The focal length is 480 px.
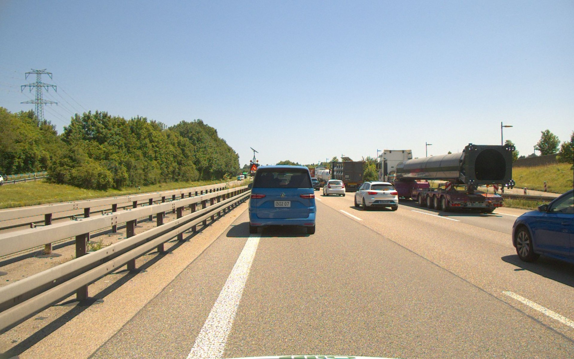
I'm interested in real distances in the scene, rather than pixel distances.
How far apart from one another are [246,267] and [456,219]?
12.8 meters

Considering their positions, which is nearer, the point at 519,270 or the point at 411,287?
the point at 411,287

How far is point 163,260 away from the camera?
30.0ft

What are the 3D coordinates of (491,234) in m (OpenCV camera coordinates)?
(5.70, 1.57, 13.79)

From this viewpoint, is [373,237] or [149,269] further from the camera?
[373,237]

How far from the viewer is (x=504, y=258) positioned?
9.45m

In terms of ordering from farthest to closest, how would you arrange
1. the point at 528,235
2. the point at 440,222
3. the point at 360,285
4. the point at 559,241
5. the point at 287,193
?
the point at 440,222 → the point at 287,193 → the point at 528,235 → the point at 559,241 → the point at 360,285

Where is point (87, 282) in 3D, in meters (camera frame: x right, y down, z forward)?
(-2.18, 1.07, 5.13)

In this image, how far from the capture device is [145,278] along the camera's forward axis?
748 centimetres

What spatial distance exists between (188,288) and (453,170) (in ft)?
66.2

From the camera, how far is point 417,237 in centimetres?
1288

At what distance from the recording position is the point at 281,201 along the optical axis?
12.9 meters

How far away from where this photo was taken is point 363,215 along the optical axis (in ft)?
68.1

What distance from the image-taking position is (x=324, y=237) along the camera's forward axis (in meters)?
12.8

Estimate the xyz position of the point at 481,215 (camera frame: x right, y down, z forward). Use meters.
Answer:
(8.17, 1.61, 20.78)

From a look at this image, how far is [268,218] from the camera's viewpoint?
1276 centimetres

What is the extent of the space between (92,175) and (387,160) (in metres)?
45.2

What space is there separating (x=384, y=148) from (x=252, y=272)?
33.5 meters

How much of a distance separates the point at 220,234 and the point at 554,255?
8.26 metres

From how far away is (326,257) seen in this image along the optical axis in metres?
9.50

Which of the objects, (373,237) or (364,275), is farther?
(373,237)

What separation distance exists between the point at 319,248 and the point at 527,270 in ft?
14.0

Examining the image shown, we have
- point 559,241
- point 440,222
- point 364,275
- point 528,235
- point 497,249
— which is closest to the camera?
point 364,275
